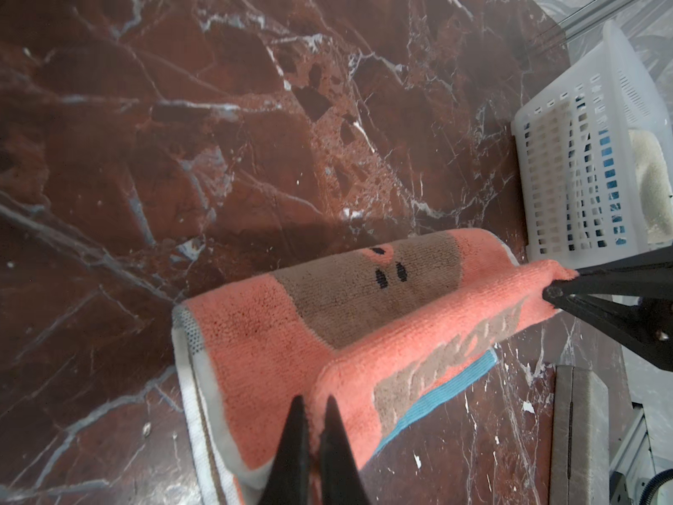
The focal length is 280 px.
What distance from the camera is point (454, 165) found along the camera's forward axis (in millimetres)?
300

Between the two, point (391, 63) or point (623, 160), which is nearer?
point (391, 63)

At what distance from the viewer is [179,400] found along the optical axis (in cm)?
13.2

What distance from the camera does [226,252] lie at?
0.500 feet

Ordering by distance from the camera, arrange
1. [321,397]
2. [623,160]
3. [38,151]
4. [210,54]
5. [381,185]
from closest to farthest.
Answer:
[321,397] → [38,151] → [210,54] → [381,185] → [623,160]

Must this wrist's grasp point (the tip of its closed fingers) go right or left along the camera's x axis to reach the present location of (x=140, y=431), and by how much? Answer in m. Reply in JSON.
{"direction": "left", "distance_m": 0.080}

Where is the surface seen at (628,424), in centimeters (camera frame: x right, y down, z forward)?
(51.6, 28.5, 54.0)

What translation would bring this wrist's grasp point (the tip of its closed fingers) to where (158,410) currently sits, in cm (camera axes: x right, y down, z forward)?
(-7.5, 1.8, 3.2)

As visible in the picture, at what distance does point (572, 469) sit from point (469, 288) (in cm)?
31.2

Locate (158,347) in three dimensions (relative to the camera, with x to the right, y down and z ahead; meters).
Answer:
(-0.085, 0.042, 0.129)

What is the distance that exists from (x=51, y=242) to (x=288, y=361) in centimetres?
11.0

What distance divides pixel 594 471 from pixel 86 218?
50.4cm

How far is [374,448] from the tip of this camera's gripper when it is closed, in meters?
0.041

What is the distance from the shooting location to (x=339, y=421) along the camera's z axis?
0.081 meters

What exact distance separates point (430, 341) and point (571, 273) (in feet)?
0.492

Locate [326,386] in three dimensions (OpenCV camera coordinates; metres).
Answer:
(-0.004, 0.041, 0.094)

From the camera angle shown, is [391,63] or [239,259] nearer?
[239,259]

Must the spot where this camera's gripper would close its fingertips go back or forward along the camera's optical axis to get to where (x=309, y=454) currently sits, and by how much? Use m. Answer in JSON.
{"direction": "back", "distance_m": 0.021}

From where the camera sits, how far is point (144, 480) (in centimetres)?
12.0

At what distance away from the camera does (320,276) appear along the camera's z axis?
0.530 ft

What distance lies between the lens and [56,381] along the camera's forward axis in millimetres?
107

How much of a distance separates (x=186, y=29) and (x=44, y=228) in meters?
0.121

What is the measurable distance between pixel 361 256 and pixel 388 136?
11.3 cm

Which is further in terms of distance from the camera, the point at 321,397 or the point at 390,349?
the point at 390,349

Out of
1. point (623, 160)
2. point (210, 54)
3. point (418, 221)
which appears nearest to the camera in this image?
point (210, 54)

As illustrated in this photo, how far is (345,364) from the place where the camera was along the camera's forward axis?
4.07 inches

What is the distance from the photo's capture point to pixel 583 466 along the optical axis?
32.8 cm
